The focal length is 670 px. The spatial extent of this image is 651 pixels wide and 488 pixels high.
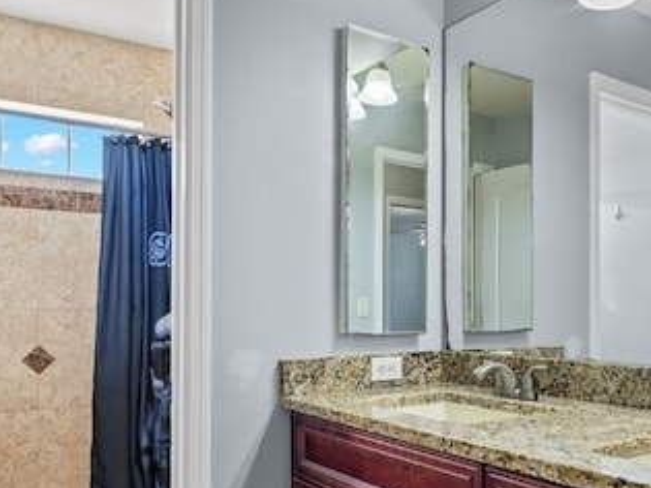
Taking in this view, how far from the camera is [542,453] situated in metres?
1.11

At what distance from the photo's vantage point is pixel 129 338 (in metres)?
2.76

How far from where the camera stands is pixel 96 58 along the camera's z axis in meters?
3.45

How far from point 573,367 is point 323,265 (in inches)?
31.8

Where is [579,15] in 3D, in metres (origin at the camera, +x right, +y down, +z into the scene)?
(0.74, -0.66, 1.92)

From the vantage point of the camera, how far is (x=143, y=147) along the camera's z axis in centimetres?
287

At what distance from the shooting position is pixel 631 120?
1749 millimetres

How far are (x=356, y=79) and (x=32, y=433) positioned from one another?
225 centimetres

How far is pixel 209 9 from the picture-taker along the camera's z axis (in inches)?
76.2

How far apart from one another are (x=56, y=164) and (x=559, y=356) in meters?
2.51

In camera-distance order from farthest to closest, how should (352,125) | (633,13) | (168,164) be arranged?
(168,164)
(352,125)
(633,13)

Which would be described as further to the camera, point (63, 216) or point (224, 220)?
point (63, 216)

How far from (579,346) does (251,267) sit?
0.98m

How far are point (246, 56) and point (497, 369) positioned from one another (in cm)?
115

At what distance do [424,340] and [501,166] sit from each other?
638 mm

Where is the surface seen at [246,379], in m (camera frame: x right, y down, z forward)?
(-0.22, 0.39, 1.91)

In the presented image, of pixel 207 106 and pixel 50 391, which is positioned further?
pixel 50 391

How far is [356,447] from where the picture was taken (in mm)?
1630

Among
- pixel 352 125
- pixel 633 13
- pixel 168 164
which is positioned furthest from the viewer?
pixel 168 164

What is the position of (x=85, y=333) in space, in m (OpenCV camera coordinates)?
(-1.13, 0.44, 3.37)

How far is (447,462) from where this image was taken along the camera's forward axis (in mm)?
1313

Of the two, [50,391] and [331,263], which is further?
[50,391]

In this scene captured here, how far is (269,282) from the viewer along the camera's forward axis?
1970mm
